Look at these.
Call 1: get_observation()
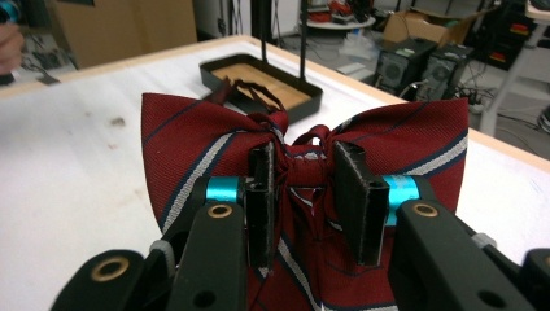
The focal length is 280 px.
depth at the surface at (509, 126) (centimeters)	160
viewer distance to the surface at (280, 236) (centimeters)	9
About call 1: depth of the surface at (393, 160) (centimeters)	9
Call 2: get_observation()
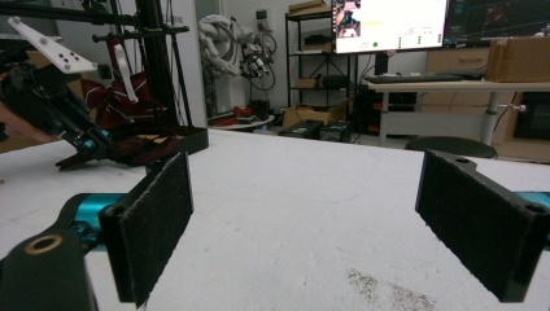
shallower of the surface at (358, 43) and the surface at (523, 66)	surface at (523, 66)
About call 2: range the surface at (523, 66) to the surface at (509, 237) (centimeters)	154
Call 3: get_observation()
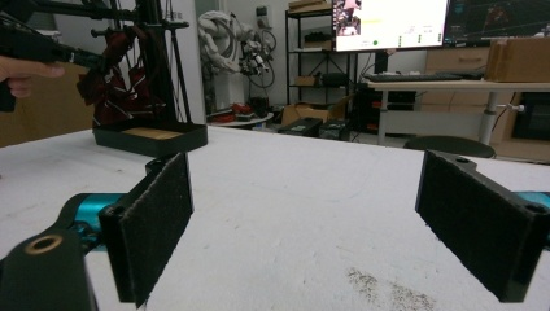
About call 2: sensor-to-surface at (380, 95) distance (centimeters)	269
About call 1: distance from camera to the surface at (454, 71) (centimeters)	147
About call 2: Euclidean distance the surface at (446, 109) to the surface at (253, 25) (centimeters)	241
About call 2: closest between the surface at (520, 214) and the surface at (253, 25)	surface at (520, 214)
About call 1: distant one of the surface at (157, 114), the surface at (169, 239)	surface at (157, 114)
